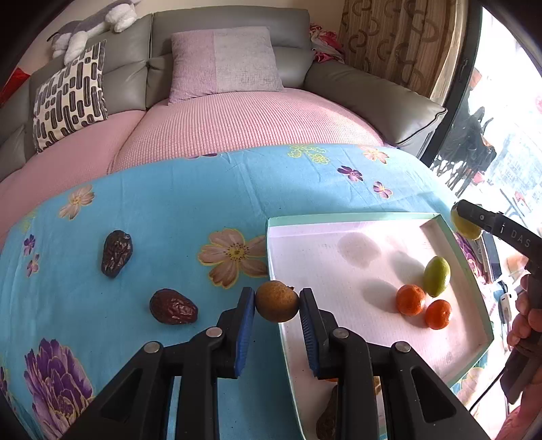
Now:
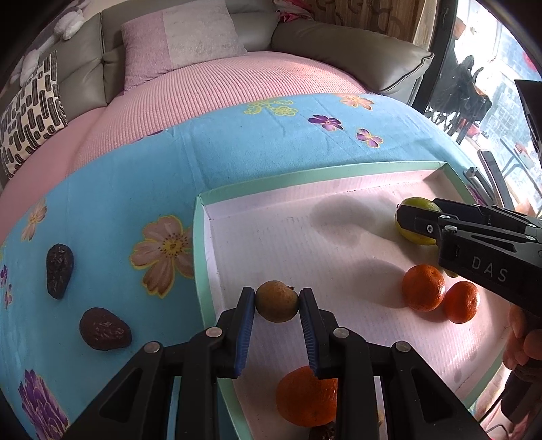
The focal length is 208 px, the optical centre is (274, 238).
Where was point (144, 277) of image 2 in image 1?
[211, 271]
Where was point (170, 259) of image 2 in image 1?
[235, 262]
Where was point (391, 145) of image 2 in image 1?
[398, 196]
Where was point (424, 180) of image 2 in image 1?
[420, 226]
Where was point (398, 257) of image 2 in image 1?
[394, 279]
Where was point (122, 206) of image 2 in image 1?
[187, 212]
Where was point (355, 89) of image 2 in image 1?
[374, 141]
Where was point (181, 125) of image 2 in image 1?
[234, 153]
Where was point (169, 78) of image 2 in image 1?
[215, 101]
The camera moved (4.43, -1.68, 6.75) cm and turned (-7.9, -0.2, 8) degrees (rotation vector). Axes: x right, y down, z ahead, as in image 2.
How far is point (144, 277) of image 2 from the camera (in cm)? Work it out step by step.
Same point in image 1: (211, 271)
Lens distortion: too large to triangulate
Depth: about 14.3 cm
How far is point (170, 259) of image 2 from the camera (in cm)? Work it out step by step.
Same point in image 1: (235, 262)
Lens distortion: too large to triangulate
Depth: about 15.2 cm
